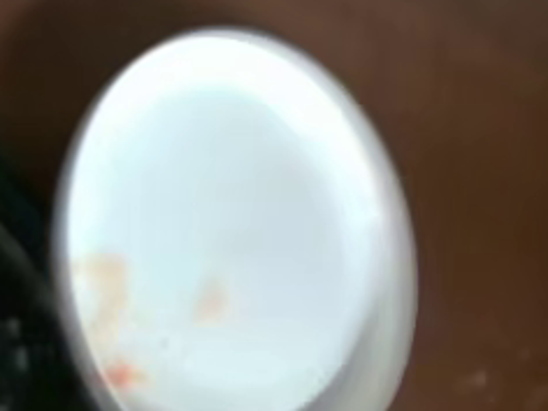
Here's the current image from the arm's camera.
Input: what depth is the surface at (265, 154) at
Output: 0.332 meters
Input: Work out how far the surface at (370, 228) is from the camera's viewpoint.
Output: 0.356 meters
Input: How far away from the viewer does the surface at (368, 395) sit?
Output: 0.342 meters
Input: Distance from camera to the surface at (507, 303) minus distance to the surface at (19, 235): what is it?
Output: 0.172 meters
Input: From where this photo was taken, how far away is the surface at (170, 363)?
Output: 0.294 meters
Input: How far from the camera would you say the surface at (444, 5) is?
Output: 0.449 meters
